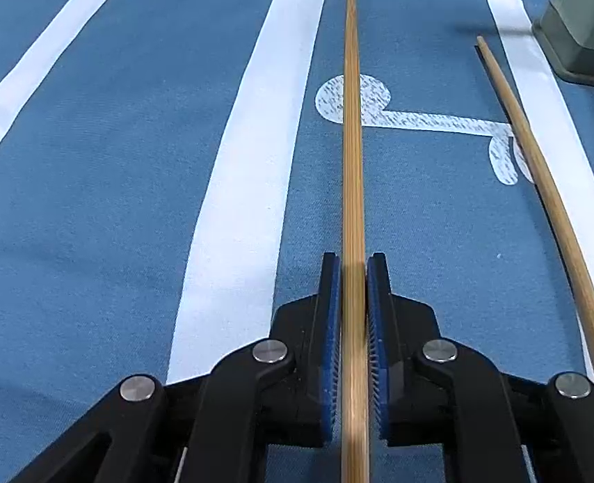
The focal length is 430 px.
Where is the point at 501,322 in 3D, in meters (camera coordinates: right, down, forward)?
(0.066, 0.029, 0.128)

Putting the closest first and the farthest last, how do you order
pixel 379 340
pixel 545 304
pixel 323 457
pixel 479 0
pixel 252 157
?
pixel 379 340, pixel 323 457, pixel 545 304, pixel 252 157, pixel 479 0

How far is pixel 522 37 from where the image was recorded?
0.21m

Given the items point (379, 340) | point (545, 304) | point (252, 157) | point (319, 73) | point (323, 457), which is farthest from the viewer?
point (319, 73)

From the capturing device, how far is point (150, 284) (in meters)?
0.13

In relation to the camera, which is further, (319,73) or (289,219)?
(319,73)

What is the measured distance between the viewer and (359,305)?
4.80 inches

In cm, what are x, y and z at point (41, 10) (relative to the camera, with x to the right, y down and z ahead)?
(-16.9, -13.3, 20.8)

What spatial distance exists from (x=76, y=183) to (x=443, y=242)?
0.14 meters

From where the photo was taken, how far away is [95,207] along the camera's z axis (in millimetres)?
145

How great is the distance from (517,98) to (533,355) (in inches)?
5.01

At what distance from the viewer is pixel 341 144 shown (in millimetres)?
163

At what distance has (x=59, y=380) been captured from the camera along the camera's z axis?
115 mm

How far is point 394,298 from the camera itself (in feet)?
0.32

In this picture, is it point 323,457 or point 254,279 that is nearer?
point 323,457

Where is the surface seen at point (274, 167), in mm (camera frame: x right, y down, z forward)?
(-8, -27, 156)

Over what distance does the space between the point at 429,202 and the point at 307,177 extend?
46mm

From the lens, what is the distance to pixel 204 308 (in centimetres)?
13.0

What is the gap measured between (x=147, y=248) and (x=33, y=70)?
0.426 feet

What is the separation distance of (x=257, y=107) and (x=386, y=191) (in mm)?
64

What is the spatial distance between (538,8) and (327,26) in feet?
0.52

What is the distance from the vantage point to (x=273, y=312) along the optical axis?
0.13 m

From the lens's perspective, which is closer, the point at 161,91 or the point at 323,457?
the point at 323,457
